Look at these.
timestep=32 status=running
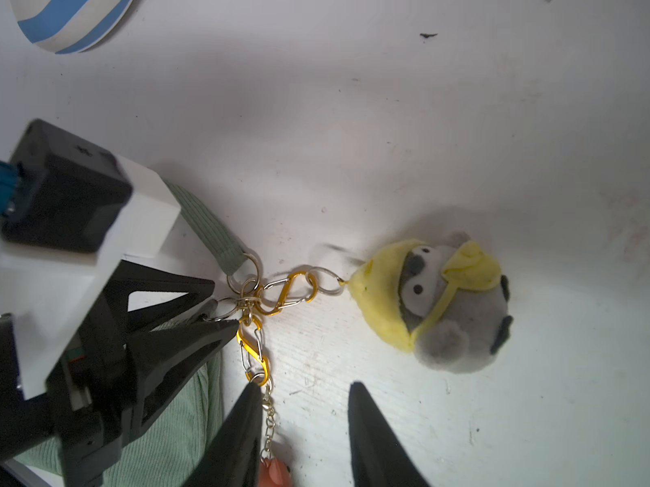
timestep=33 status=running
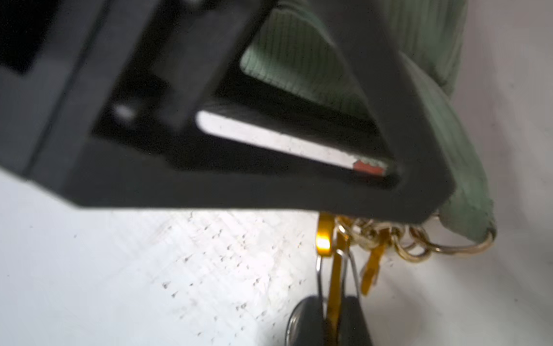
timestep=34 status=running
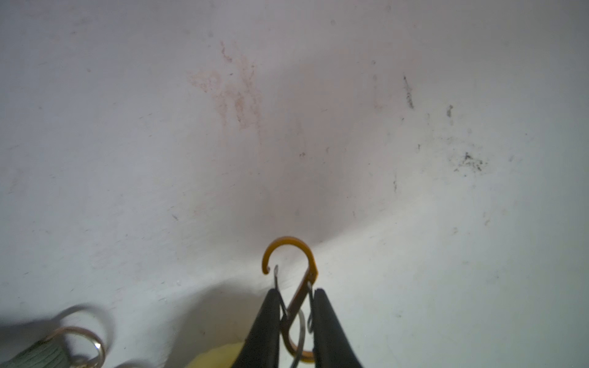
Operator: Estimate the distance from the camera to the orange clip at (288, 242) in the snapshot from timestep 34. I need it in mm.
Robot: roughly 131 mm
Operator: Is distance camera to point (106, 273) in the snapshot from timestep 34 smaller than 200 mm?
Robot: yep
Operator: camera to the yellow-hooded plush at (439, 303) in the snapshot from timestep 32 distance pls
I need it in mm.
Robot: roughly 136 mm
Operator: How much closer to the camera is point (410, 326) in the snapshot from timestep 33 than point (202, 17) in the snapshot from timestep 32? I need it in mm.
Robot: 62 mm
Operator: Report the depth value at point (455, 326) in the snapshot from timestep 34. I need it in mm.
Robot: roughly 149 mm
